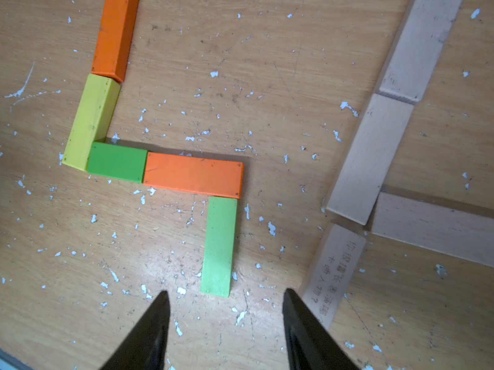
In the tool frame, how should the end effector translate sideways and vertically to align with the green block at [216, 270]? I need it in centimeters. left by 0.5 centimeters / down by 4.9 centimeters
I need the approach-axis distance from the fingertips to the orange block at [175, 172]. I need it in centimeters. approx. 10.6 centimeters
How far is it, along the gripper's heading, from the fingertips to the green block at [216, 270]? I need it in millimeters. approx. 61 millimeters
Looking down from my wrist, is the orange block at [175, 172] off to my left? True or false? true
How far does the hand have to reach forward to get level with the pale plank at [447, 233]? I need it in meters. approx. 0.051 meters
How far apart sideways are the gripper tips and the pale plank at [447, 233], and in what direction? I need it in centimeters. right by 15.3 centimeters
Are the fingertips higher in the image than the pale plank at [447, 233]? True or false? false
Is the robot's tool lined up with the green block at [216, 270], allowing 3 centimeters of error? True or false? false
